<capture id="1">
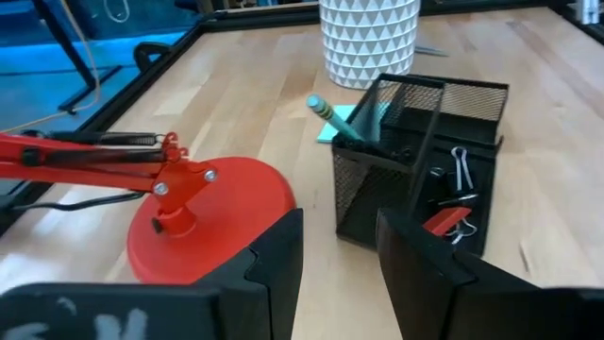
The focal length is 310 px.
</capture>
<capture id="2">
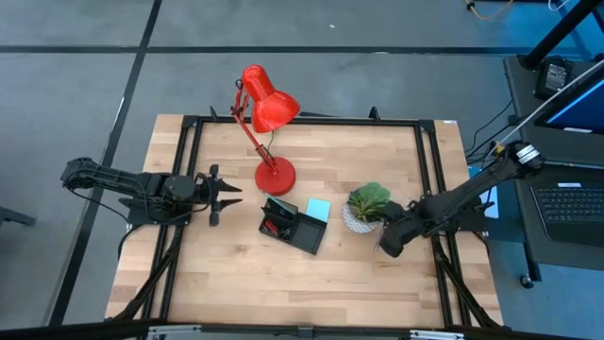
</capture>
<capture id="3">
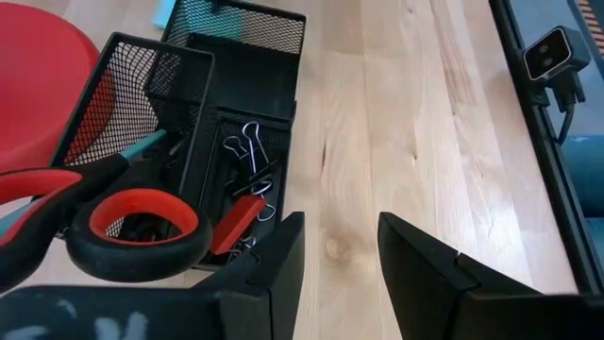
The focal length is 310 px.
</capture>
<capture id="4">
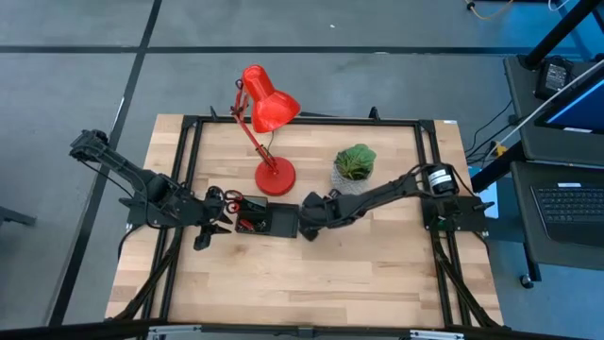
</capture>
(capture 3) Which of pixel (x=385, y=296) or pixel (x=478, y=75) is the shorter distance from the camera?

pixel (x=385, y=296)

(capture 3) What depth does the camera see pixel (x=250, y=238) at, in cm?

approx. 22.1 cm

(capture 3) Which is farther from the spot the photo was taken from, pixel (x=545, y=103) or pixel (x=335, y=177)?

pixel (x=545, y=103)

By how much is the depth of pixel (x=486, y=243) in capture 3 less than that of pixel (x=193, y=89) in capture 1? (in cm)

23.0 cm

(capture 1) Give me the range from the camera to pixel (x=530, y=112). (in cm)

approx. 35.1 cm

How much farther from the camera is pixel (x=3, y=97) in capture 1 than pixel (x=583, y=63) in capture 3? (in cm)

228.5 cm

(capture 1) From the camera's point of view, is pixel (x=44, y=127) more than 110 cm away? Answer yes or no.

yes

